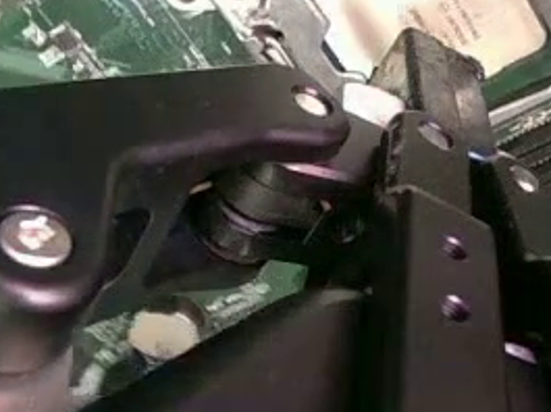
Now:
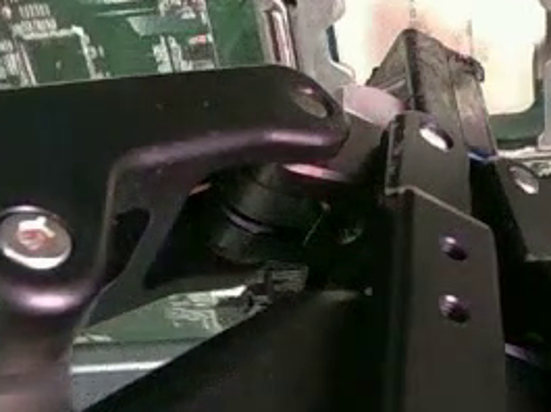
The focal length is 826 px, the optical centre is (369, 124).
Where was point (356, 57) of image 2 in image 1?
[355, 60]
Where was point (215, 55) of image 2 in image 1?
hidden
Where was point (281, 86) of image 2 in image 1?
on the gripper
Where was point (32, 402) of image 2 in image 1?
on the gripper
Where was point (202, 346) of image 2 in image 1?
on the gripper
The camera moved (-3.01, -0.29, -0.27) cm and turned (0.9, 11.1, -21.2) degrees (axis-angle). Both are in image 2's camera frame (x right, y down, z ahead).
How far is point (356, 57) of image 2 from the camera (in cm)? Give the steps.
In image 1: (355, 60)
Lens distortion: small
Without the rotation = (355, 60) rotated by (-0.9, -11.1, 21.2) degrees = (219, 41)
Disparity in x = 219 - 356 = -137 px
Pixels from centre = 219 - 369 = -150 px
Depth = (focal length · move right - pixels from centre · move ahead) / disparity = (826 · (-3.01) - (-150) · (-0.27)) / (-137) = (-2486.26 - 40.5) / (-137) = -2526.76 / (-137) = 18.4 cm
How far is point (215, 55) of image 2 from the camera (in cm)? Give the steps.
In image 1: hidden, so can't triangulate
Depth by eye ≈ 19.8 cm
